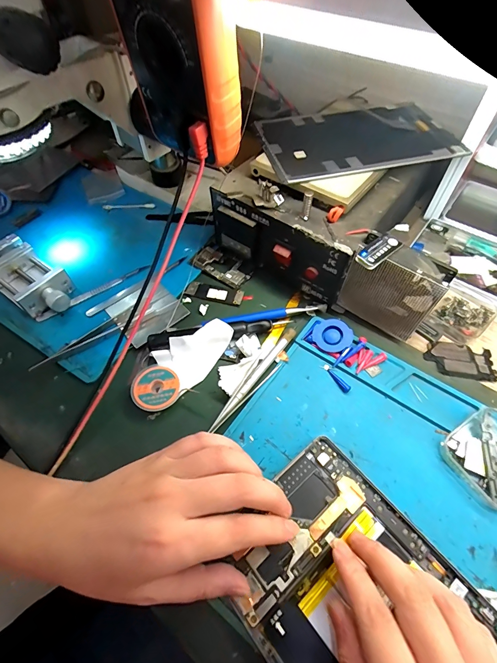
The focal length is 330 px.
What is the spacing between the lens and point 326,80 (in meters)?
0.468

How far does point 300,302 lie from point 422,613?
0.265 meters

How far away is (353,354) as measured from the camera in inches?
12.33

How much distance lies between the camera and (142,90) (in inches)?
10.22

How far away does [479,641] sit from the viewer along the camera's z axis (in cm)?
16.6

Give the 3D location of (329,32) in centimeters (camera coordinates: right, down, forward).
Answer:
(6.5, -24.0, 26.1)

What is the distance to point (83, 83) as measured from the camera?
30.0 cm

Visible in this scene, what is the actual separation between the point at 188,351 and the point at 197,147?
7.01 inches

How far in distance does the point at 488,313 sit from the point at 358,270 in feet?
0.503

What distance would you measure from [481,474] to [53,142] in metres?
0.730

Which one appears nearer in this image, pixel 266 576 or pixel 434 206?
pixel 266 576

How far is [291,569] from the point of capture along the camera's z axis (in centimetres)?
22.4

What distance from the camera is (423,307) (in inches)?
11.64

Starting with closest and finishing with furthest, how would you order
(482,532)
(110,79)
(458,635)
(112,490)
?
(458,635), (112,490), (482,532), (110,79)

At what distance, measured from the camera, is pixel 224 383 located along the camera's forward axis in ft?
0.976

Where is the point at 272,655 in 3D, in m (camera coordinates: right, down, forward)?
(0.015, 0.200, 0.201)

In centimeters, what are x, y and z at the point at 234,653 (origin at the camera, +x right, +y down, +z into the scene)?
(-0.9, 20.6, 20.8)

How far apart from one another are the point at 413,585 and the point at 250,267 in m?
0.317

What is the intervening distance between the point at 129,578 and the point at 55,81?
1.237 feet

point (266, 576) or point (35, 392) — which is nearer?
point (266, 576)

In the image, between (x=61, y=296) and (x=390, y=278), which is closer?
(x=390, y=278)

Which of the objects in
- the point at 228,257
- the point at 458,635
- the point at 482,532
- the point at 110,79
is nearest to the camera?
the point at 458,635

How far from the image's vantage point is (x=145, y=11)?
0.206 meters
